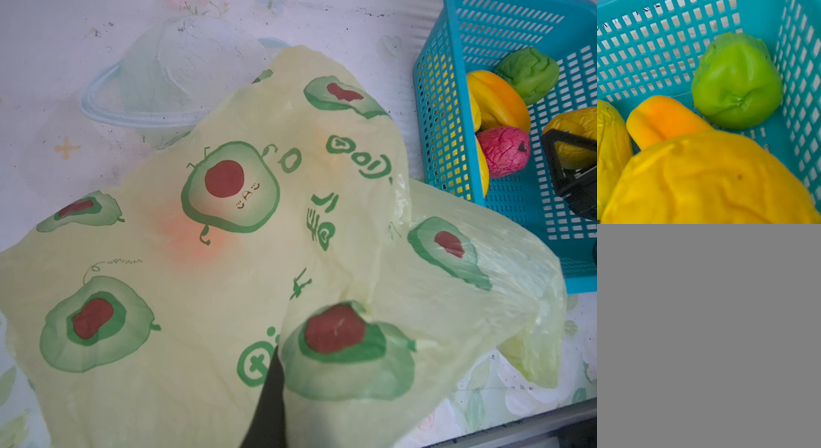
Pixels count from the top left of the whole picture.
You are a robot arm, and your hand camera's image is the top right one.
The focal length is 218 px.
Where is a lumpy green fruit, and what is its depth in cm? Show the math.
Location: (736, 80)
Opposite edges: (693, 101), (773, 63)
Apparent size = √((773 − 693)² + (101 − 63)²) = 89 px
Actual size ≈ 6.4 cm
Depth = focal length × actual size / apparent size = 218 × 6.4 / 89 = 15.7 cm
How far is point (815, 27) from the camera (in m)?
0.113
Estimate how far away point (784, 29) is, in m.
0.159
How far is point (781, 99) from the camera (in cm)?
16.6
